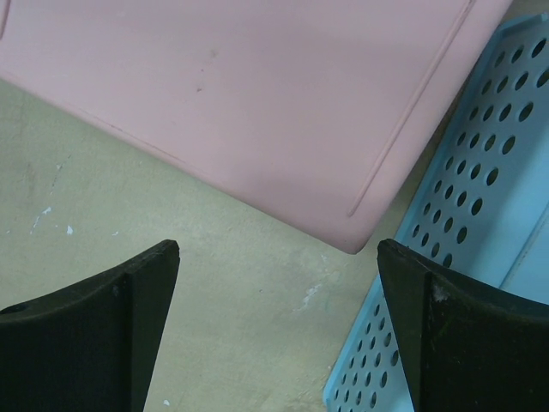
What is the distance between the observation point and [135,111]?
0.14 metres

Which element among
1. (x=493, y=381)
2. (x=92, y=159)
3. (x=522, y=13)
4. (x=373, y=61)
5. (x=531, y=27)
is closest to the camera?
(x=493, y=381)

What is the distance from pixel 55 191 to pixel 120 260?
6.9cm

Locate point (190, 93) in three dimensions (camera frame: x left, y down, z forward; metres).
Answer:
(0.036, -0.047, 0.134)

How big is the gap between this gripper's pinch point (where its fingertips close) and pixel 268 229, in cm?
8.5

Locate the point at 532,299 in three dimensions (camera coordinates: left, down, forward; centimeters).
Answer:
(-10.5, 3.7, 13.8)

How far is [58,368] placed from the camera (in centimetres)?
7.0

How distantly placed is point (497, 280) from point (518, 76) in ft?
0.32

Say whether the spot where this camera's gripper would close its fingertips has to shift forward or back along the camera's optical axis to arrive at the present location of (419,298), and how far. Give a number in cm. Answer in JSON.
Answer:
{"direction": "back", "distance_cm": 4.4}

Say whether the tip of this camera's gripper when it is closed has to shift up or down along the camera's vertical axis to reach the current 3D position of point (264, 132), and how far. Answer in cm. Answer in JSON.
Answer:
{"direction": "up", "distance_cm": 4.7}

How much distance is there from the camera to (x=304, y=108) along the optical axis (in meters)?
0.13

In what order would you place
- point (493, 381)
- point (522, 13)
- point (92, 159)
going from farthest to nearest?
point (92, 159) → point (522, 13) → point (493, 381)

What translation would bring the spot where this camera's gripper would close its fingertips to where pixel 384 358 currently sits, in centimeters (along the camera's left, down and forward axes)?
(-6.0, 6.7, 3.9)

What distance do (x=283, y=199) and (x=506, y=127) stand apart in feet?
0.35

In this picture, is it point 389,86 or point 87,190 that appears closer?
point 389,86

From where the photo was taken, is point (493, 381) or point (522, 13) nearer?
point (493, 381)

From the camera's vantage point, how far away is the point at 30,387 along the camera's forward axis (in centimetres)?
6.5

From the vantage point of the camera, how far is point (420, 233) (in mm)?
198

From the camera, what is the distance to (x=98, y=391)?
3.36 inches

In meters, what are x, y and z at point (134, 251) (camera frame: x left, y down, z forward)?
(0.110, 0.031, 0.252)

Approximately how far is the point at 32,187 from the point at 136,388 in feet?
0.70

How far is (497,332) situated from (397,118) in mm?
85

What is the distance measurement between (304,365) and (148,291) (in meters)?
0.18

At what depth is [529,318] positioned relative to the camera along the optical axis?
6.2 cm

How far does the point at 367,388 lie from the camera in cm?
19.7

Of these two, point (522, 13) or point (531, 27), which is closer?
point (531, 27)

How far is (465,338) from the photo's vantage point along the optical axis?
3.11 inches
